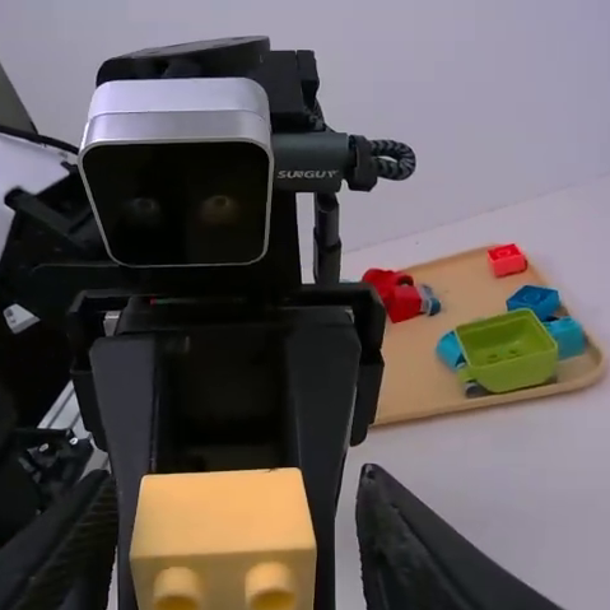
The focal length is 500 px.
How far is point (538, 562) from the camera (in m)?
0.299
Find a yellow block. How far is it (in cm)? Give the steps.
Location: (223, 540)
Edges: (133, 539), (315, 539)
Span in pixels = 315 - 133 = 182 px
True span ≈ 3.2 cm
Distance from the camera = focal length × true span / span in pixels = 500 × 3.2 / 182 = 8.8 cm
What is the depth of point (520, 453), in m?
0.366
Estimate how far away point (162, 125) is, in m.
0.104
